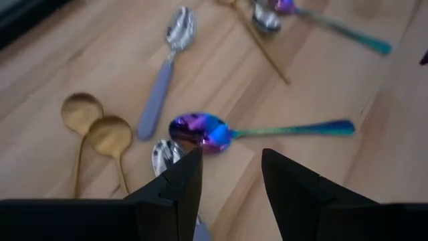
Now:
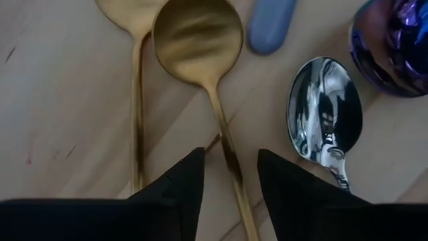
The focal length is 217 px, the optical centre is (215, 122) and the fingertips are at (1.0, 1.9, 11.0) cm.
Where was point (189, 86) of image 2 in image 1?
[106, 157]
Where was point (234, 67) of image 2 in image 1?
[129, 146]
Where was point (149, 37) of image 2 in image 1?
[87, 136]
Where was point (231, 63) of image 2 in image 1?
[127, 144]
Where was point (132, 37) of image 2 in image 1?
[79, 134]
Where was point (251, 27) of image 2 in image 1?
[138, 129]
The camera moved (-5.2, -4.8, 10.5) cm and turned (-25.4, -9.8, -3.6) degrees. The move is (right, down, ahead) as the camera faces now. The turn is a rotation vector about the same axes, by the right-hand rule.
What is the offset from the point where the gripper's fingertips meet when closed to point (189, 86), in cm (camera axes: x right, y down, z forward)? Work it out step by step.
Match in image 1: (106, 157)
Lens distortion: small
Corrected for the turn = (106, 157) rotated by (25.4, 9.8, 3.6) degrees = (148, 54)
Disparity in x = 148 - 189 = -41 px
Pixels from centre = 148 - 215 = -67 px
Depth = (focal length * move right - pixels from centre * move ahead) / disparity = (217 * (-5.2) - (-67) * 10.5) / (-41) = (-1128.4 - (-703.5)) / (-41) = -424.9 / (-41) = 10.4 cm
Right of the camera = (x - centre x) * depth / focal length = (189 - 215) * 10.4 / 217 = -1.2 cm
Down from the camera = (y - centre y) * depth / focal length = (86 - 122) * 10.4 / 217 = -1.7 cm
From the fingertips = (right, down, depth) - fingertips = (-1.2, -1.7, 10.4) - (1.0, 1.9, 11.0) = (-2.2, -3.6, -0.6) cm
Between the fingers? no
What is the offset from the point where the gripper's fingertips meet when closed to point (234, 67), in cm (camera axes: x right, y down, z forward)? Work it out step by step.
Match in image 1: (129, 146)
Lens distortion: small
Corrected for the turn = (129, 146) rotated by (25.4, 9.8, 3.6) degrees = (168, 44)
Disparity in x = 168 - 234 = -66 px
Pixels from centre = 168 - 215 = -47 px
Depth = (focal length * move right - pixels from centre * move ahead) / disparity = (217 * (-5.2) - (-47) * 10.5) / (-66) = (-1128.4 - (-493.5)) / (-66) = -634.9 / (-66) = 9.6 cm
Right of the camera = (x - centre x) * depth / focal length = (234 - 215) * 9.6 / 217 = 0.8 cm
Down from the camera = (y - centre y) * depth / focal length = (67 - 122) * 9.6 / 217 = -2.4 cm
From the fingertips = (right, down, depth) - fingertips = (0.8, -2.4, 9.6) - (1.0, 1.9, 11.0) = (-0.2, -4.3, -1.4) cm
Between the fingers? no
